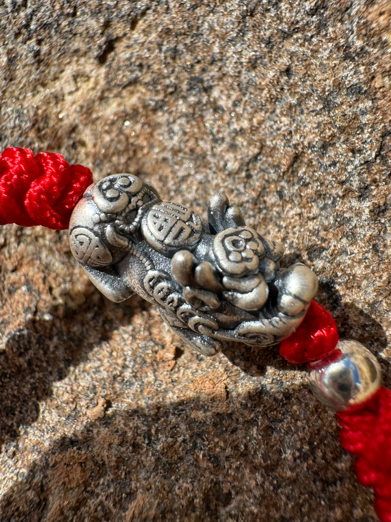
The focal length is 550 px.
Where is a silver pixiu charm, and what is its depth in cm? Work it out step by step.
Pixel: (188, 265)
Edge pixels: (73, 211), (303, 318)
Span in pixels = √((303 - 73)² + (318 - 211)²) = 254 px
Physical span ≈ 1.6 cm
Distance = focal length · physical span / span in pixels = 550 · 1.6 / 254 = 3.5 cm
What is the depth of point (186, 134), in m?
0.043
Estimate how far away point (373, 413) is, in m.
0.035
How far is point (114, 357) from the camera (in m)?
0.043
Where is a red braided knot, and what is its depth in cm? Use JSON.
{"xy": [311, 336], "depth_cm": 3.5}
